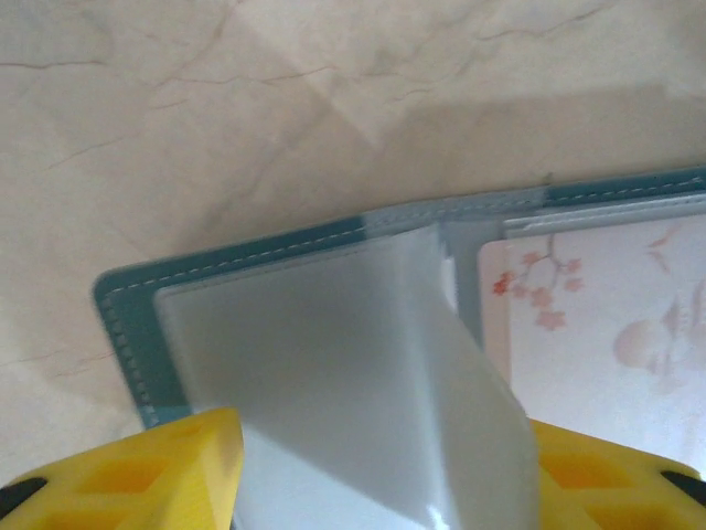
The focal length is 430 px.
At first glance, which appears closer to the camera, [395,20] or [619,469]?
[619,469]

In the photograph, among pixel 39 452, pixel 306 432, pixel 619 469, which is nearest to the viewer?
pixel 619 469

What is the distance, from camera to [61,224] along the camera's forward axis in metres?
0.114

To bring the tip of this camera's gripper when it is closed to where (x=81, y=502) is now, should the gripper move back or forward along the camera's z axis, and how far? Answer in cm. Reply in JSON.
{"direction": "back", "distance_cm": 3.5}

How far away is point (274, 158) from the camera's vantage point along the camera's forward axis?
102mm

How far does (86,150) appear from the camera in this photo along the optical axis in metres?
0.105

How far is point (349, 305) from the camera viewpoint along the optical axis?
0.104 meters

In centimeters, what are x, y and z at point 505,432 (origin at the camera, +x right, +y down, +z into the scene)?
(2.8, 2.9, 7.6)

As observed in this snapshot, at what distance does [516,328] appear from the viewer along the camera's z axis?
0.099m

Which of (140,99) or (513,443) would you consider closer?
(513,443)

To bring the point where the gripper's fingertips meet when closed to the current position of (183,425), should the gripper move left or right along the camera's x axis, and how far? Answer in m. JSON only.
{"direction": "left", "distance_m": 0.031}

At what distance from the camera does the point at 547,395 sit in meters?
0.104

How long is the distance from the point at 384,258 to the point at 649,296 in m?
0.059

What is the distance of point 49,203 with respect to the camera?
11.2 centimetres

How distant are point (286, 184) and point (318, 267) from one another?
2.1cm

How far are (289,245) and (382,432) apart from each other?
54mm

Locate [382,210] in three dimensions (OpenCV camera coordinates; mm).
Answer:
(8, -13, 103)

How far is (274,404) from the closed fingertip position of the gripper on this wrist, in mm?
29

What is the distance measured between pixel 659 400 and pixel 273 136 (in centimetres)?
11.0

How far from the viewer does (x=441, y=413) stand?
109 mm

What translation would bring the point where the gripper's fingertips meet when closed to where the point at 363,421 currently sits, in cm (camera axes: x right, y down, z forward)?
(0.4, 0.5, 2.0)

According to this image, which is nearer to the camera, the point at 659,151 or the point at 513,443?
the point at 513,443

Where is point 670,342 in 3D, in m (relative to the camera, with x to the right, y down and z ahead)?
(0.073, 0.017, 0.097)

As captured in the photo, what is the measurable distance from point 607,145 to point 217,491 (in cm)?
10.6

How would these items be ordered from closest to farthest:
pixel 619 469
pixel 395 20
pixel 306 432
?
pixel 619 469, pixel 395 20, pixel 306 432

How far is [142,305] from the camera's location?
11.1 cm

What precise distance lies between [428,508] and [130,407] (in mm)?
95
